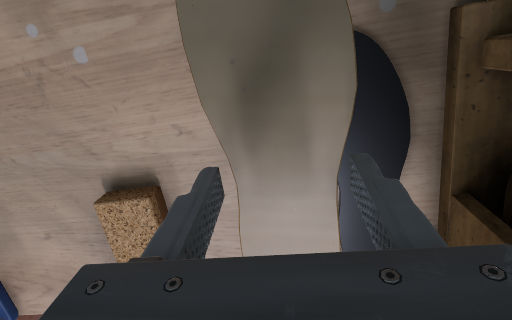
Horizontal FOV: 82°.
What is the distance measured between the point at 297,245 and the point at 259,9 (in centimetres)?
12.6

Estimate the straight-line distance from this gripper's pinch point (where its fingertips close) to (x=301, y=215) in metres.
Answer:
0.02

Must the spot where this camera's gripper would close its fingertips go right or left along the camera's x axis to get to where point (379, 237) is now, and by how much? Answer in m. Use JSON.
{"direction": "right", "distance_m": 0.030}

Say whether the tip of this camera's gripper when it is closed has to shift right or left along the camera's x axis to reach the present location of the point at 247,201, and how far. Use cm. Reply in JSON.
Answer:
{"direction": "left", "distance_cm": 2.0}

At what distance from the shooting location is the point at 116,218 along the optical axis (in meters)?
0.30

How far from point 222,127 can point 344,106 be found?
0.06m

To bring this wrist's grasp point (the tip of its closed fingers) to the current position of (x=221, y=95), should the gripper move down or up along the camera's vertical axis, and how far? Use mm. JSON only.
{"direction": "up", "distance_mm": 41}

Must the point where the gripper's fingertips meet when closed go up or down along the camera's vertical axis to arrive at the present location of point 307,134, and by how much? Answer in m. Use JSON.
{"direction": "up", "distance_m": 0.022}

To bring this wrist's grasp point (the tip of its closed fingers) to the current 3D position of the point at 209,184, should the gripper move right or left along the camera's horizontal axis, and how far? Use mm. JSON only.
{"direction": "left", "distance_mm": 39}

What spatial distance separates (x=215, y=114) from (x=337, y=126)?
0.200 ft

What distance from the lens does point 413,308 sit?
2.25 inches

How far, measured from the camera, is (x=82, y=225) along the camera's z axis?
34.2 cm

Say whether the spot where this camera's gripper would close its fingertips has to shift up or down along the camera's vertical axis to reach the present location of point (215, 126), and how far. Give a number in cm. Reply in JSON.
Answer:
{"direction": "up", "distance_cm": 2.6}

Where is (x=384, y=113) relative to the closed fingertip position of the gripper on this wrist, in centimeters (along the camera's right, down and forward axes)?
(9.7, -5.0, 9.5)

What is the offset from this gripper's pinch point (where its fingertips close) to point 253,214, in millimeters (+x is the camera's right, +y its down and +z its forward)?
(-17, 22, 4)

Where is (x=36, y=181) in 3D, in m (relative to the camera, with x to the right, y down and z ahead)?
(-0.243, 0.024, 0.325)

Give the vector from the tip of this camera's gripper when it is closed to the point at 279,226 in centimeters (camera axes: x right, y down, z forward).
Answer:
(-0.2, 2.9, 0.6)

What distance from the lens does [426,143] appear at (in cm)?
27.0

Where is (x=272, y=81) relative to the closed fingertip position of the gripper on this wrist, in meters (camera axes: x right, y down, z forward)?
(-0.008, -0.046, -0.023)

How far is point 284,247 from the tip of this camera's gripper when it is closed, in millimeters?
44
